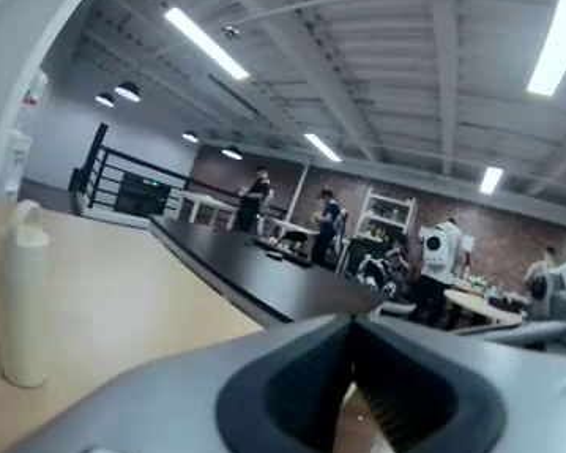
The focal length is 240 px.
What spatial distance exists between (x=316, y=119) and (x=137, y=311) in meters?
4.429

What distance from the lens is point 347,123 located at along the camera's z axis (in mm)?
3267

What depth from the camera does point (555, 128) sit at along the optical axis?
1438 millimetres

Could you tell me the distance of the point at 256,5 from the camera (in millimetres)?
1569

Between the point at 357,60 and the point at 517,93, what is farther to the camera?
the point at 357,60

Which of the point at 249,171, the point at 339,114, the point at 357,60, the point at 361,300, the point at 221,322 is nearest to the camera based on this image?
the point at 221,322

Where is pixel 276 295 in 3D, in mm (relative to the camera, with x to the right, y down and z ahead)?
(-25, 228, 790)

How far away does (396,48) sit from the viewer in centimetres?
177.1

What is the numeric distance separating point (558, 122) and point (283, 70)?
3619mm

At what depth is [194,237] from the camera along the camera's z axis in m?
1.173

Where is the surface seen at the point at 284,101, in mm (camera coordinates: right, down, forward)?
(-48, -2220, 3991)

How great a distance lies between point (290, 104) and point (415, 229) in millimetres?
3325

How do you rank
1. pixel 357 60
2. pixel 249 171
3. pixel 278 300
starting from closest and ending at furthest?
pixel 278 300
pixel 357 60
pixel 249 171

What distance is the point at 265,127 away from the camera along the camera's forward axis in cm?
491.1

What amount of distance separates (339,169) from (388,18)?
3472 mm

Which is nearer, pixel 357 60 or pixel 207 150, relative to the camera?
pixel 357 60

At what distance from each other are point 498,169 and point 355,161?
2792 mm

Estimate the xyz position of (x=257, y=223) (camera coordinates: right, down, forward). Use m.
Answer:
(-0.407, -0.049, 3.925)

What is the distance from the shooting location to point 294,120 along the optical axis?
465.8 centimetres

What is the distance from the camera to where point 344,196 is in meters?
4.742

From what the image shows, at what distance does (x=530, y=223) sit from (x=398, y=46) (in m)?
4.082

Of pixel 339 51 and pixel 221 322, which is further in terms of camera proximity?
pixel 339 51

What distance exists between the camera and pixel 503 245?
3.173 meters
